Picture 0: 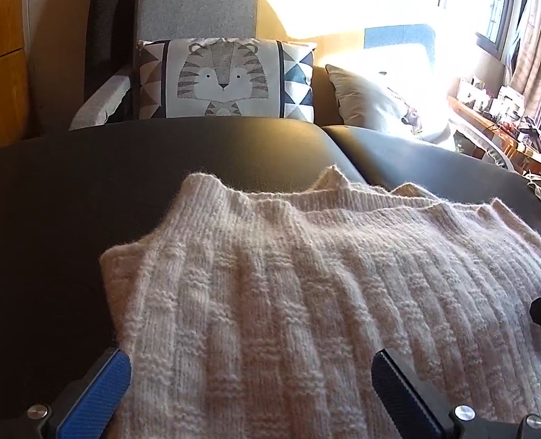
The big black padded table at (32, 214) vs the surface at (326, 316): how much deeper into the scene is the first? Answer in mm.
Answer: 87
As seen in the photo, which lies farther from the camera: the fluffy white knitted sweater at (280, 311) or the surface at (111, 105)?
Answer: surface at (111, 105)
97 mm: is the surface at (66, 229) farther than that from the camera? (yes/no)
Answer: yes
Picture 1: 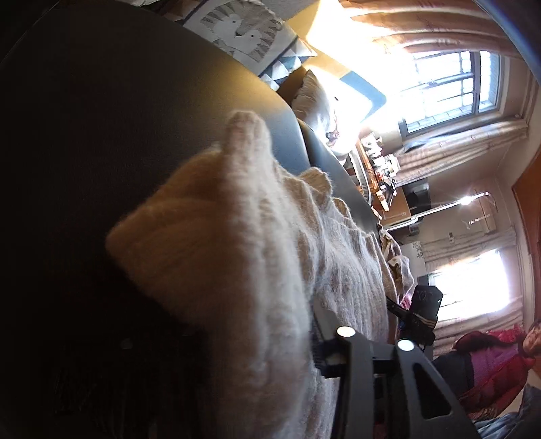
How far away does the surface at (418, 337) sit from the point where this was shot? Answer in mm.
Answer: 287
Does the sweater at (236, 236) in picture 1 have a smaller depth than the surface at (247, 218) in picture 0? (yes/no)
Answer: yes
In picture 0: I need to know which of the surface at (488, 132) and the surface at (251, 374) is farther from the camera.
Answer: surface at (488, 132)
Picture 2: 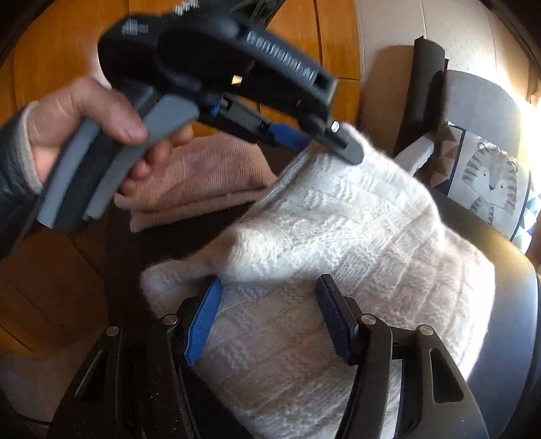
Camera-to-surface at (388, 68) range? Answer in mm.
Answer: 749
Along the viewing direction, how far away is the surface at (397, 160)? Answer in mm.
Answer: 456
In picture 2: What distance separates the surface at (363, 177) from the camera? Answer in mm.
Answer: 140
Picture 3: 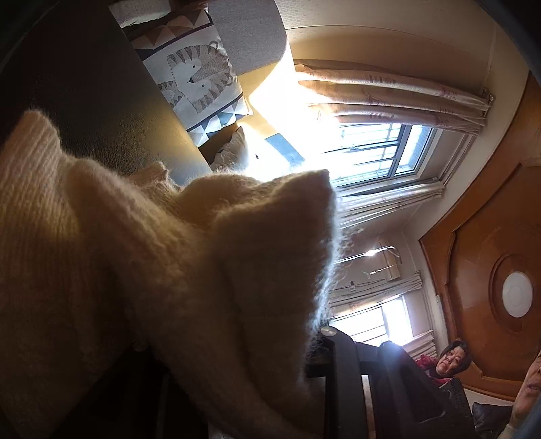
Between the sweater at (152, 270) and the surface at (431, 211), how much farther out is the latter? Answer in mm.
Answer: 2271
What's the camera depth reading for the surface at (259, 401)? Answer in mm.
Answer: 61
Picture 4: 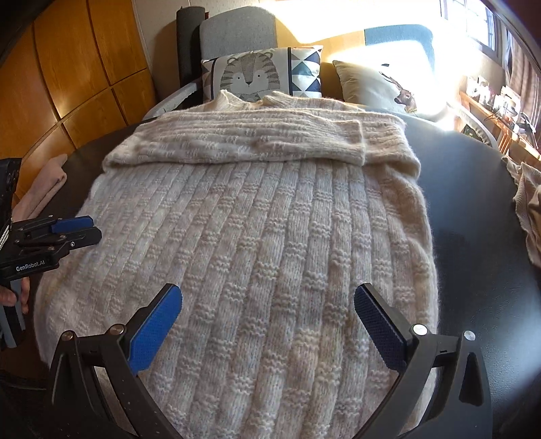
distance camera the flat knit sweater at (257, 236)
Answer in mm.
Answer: 152
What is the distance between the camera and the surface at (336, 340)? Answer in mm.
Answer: 101
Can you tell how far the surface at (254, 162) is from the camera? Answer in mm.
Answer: 207
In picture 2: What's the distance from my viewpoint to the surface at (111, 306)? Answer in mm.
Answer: 203
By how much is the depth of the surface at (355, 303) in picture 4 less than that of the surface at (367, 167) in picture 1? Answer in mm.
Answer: 1222
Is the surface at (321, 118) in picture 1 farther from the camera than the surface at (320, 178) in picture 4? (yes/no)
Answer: yes
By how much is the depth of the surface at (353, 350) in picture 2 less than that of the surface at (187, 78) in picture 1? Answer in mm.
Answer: 83
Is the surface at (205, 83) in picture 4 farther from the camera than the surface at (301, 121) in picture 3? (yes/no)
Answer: no
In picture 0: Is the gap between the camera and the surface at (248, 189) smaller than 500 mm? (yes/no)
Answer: yes
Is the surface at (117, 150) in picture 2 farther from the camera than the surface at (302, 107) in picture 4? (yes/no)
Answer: no
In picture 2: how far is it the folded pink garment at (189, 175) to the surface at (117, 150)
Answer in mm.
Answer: 218
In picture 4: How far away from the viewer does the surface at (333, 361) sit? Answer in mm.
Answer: 93
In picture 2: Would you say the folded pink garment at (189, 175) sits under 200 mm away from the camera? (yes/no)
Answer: no
